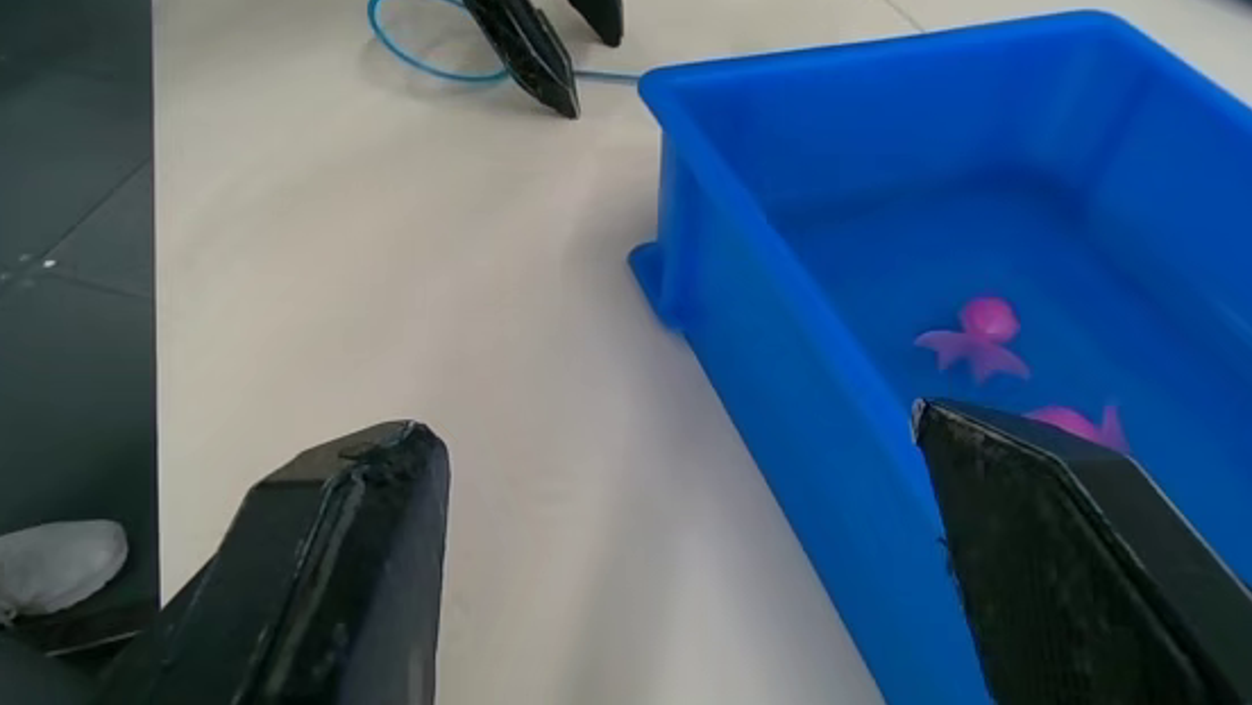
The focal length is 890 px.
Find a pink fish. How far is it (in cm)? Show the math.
Location: (987, 318)
Endpoints: (917, 345), (1014, 336)
Size in the image = √((1014 - 917)² + (345 - 336)²) = 97 px
Physical size ≈ 3.3 cm
Distance = focal length · physical size / size in the image = 890 · 3.3 / 97 = 30.3 cm
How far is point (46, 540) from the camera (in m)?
0.911
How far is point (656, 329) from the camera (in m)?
0.307
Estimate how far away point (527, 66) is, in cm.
36.9
